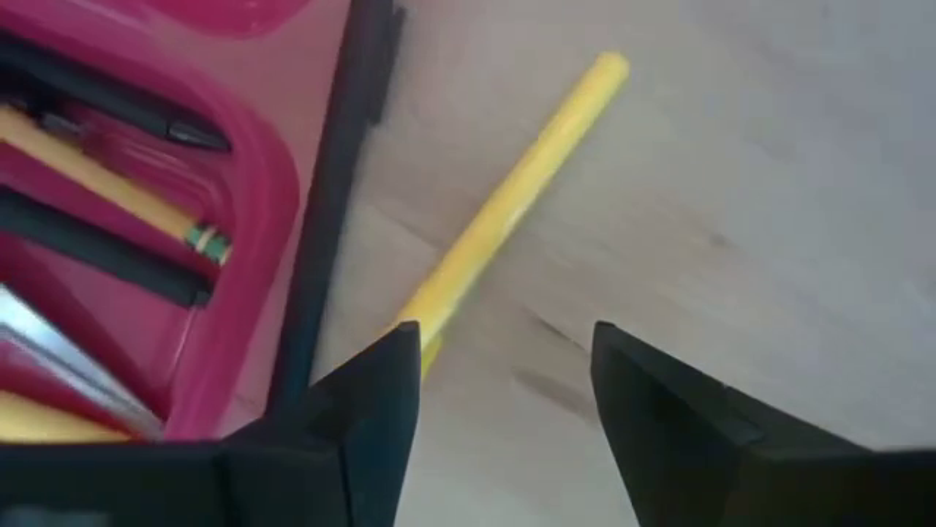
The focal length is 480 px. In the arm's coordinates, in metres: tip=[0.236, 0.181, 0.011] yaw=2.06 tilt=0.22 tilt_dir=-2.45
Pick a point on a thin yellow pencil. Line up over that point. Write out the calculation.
Thin yellow pencil: pixel (511, 191)
Where the gripper would land: (508, 319)
Gap right in the picture ≈ 0.000 m
Gap up in the picture ≈ 0.035 m
Picture right, in the arm's axes = (cos(yaw), sin(yaw)) = (cos(2.06), sin(2.06)) = (-0.470, 0.883)
Picture up, in the arm's axes = (-sin(yaw), cos(yaw)) = (-0.883, -0.470)
Move = gap right × picture right + gap up × picture up = 0.000 × (-0.470, 0.883) + 0.035 × (-0.883, -0.470) = (-0.031, -0.016) m
Goal = tip + move = (0.236, 0.181) + (-0.031, -0.016) = (0.205, 0.165) m
Length of the move = √((-0.031)² + (-0.016)²) = 0.035 m
Lined up already (within 0.02 m)? 0.035 ≥ 0.02, so no
